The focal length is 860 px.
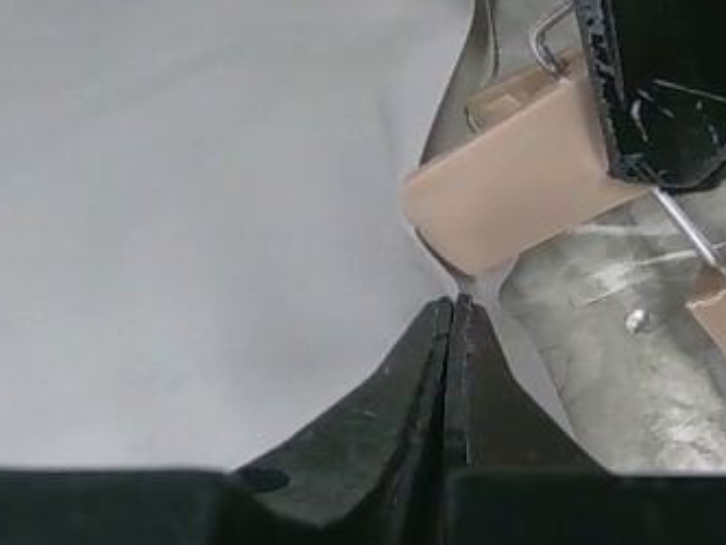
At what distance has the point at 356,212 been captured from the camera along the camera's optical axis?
0.163 m

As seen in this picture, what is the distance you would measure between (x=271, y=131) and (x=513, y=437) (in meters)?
0.092

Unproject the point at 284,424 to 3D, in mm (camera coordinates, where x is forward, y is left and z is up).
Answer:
(174, 15, -30)

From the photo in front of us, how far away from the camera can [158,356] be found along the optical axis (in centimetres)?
17.4

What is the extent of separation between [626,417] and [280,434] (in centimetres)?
6.9

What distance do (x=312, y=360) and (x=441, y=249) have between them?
0.043 meters

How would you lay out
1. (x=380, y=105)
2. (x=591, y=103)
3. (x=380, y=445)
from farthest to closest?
(x=380, y=105)
(x=591, y=103)
(x=380, y=445)

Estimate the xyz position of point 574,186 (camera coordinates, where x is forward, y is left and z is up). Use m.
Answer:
(0.122, -0.031, 0.013)

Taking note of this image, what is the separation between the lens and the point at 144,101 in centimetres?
16.5

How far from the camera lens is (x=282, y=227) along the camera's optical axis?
6.52 inches

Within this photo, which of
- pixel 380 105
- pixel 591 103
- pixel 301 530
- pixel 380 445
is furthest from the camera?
pixel 380 105

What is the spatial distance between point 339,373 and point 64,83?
75mm

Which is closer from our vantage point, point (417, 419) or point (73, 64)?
point (417, 419)

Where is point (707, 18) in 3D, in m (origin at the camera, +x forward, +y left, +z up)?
(0.092, -0.039, 0.029)

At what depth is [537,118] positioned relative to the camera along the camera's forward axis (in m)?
0.117

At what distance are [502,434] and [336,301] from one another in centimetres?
8.2

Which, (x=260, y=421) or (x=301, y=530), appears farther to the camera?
(x=260, y=421)

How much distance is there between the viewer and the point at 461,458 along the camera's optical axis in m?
0.083

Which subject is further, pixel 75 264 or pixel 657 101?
pixel 75 264

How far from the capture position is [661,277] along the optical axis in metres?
0.163

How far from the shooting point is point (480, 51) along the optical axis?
15.6 cm

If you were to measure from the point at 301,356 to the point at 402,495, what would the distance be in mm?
96

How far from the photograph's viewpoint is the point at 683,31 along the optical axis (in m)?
0.095
